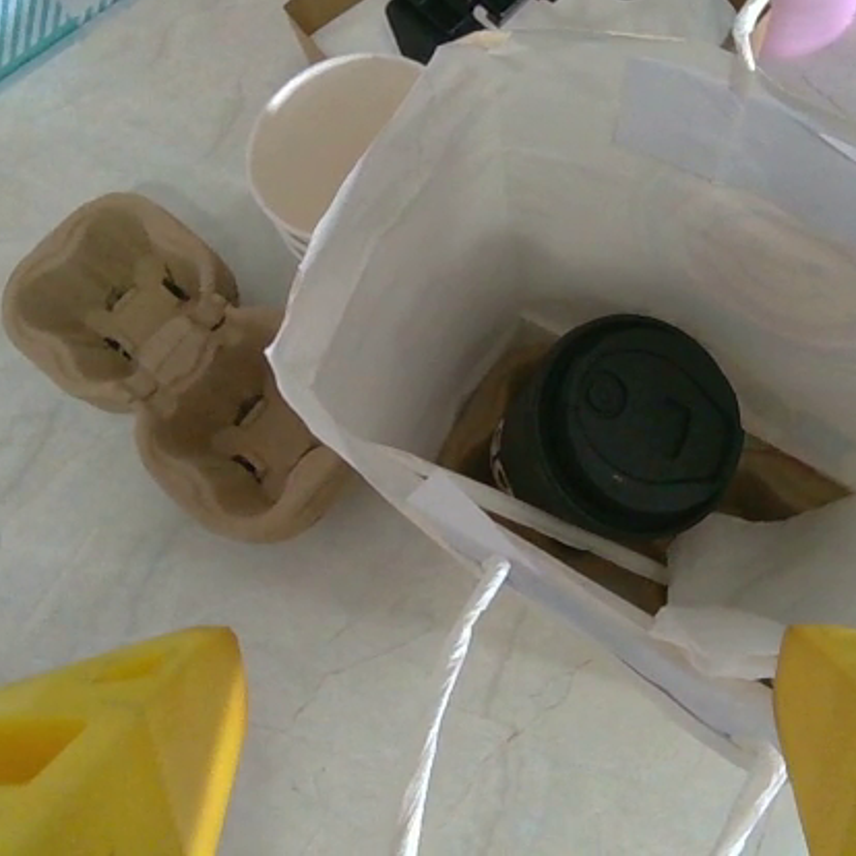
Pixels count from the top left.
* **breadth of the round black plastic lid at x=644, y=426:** 77 millimetres.
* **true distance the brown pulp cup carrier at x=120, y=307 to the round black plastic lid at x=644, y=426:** 328 millimetres.
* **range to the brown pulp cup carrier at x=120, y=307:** 472 millimetres.
